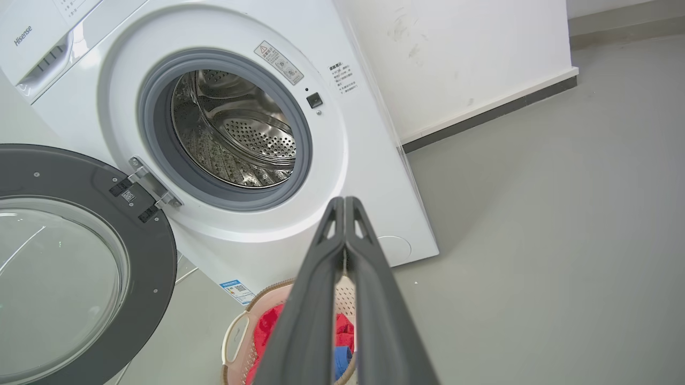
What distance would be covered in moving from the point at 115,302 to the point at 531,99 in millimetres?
1389

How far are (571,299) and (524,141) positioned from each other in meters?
0.56

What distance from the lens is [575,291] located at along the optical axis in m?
0.48

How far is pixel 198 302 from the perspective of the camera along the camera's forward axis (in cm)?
101.0

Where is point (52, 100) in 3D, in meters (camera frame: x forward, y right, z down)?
(0.471, -0.542, -0.170)

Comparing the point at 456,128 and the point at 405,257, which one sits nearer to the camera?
the point at 405,257

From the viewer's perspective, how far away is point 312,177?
0.55 metres

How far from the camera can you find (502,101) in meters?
0.99

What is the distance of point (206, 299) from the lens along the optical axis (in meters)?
1.00

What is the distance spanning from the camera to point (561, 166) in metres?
0.71

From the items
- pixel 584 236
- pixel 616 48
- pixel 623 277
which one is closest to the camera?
pixel 623 277

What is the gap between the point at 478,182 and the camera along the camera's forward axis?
32.16 inches

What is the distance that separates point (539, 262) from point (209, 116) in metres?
1.01

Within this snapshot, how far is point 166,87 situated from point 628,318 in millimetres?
895

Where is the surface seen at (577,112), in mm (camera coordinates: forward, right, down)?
(842, 787, -257)

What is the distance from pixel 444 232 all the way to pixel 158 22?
765 mm

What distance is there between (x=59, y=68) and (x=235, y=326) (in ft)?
1.96

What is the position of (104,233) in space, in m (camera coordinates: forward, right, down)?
(0.489, -0.449, 0.083)

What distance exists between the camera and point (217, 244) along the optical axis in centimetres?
66.3

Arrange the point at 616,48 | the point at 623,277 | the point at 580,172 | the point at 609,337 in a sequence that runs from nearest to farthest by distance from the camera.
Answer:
the point at 609,337 → the point at 623,277 → the point at 580,172 → the point at 616,48

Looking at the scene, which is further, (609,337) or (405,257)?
(405,257)

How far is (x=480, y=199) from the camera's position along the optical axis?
76.0 centimetres

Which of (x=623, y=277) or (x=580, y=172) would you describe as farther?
(x=580, y=172)
